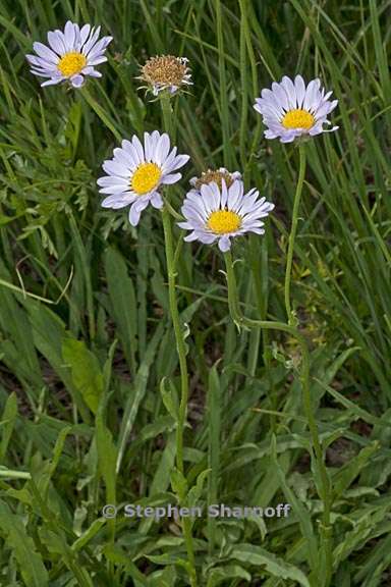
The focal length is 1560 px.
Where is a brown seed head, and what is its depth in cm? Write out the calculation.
Position in the image: (164, 70)
Endpoints: (142, 71), (186, 68)
Size in pixels = sqrt((186 - 142)**2 + (71 - 68)**2) = 44 px
True size ~ 1.8 cm
Distance = focal length * true size / size in pixels = 1560 * 1.8 / 44 = 63.8 cm
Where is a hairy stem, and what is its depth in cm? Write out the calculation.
Position in the image: (294, 228)
Endpoints: (288, 320), (302, 145)
Size in pixels = sqrt((302 - 288)**2 + (320 - 145)**2) = 176 px
True size ~ 7.0 cm
Distance = focal length * true size / size in pixels = 1560 * 7.0 / 176 = 62.0 cm
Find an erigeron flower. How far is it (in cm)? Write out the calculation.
Position in the image: (140, 173)
Endpoints: (108, 207), (169, 139)
Size in pixels = sqrt((169 - 108)**2 + (207 - 139)**2) = 91 px
True size ~ 3.7 cm
Distance = focal length * true size / size in pixels = 1560 * 3.7 / 91 = 63.4 cm
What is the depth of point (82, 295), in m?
0.88
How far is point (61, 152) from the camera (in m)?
0.82
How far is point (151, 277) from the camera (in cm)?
89.7
